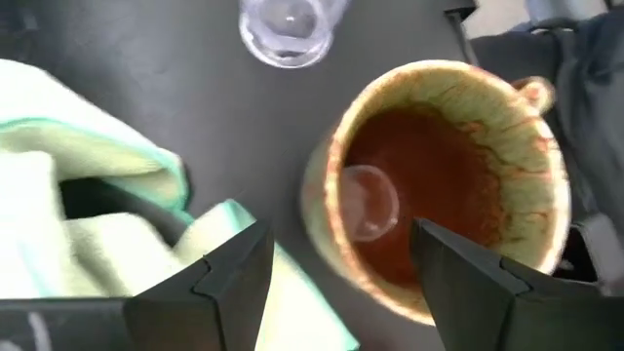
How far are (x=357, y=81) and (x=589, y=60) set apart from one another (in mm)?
545

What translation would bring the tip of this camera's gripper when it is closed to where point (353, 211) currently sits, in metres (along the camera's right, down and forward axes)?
(0.017, 0.004, 0.114)

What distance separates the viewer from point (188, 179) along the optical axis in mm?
213

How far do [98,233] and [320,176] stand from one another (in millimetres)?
122

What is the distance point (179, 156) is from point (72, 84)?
0.08 metres

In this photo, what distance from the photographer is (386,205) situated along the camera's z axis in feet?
0.74

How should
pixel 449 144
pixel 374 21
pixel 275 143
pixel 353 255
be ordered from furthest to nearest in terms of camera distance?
pixel 374 21 → pixel 275 143 → pixel 449 144 → pixel 353 255

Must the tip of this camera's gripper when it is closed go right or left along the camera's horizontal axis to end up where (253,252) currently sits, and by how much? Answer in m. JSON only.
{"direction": "left", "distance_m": 0.025}

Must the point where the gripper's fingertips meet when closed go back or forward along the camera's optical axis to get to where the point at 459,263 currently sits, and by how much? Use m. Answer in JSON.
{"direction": "back", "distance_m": 0.034}

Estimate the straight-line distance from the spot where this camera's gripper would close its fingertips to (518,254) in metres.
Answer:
0.09

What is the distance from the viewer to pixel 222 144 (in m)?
0.22

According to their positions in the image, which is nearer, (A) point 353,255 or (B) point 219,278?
(B) point 219,278

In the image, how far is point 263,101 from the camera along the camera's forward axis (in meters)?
0.23

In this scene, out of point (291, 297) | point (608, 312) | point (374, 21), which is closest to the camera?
point (608, 312)

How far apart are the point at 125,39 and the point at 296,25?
4.81 inches

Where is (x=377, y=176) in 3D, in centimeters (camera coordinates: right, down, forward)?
(4.5, -0.1, 22.7)

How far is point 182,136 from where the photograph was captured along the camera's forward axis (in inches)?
8.50

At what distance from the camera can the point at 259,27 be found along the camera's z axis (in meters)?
0.23

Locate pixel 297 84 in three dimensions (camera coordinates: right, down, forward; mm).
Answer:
(-13, -71, 238)

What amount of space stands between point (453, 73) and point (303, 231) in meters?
0.14

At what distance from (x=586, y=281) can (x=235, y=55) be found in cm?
29.4

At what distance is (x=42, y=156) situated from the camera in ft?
0.47

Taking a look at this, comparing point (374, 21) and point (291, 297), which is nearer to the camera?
point (291, 297)

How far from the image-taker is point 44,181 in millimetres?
136

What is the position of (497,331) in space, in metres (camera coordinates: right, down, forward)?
(0.037, 0.031, 0.063)

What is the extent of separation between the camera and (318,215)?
0.393 ft
